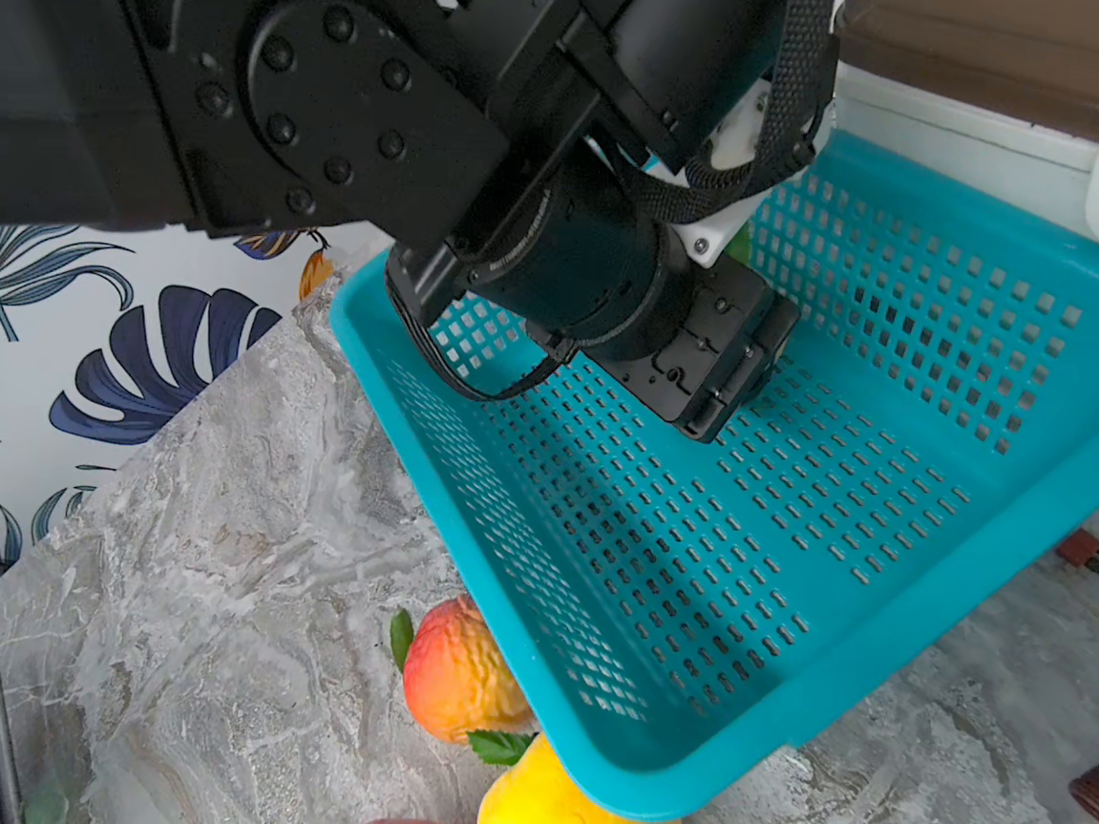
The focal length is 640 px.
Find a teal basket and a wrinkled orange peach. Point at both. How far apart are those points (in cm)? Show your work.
Teal basket: at (706, 590), depth ~ 33.4 cm
Wrinkled orange peach: at (464, 693), depth ~ 29.1 cm
Gap in the image plane ~ 12.5 cm
Depth gap = 33.4 - 29.1 = 4.3 cm
Total distance = sqrt(gap in the image plane**2 + depth gap**2) = sqrt(12.5**2 + 4.3**2) = 13.2 cm
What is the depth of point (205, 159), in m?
0.154
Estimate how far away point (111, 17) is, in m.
0.130
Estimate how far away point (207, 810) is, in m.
0.375
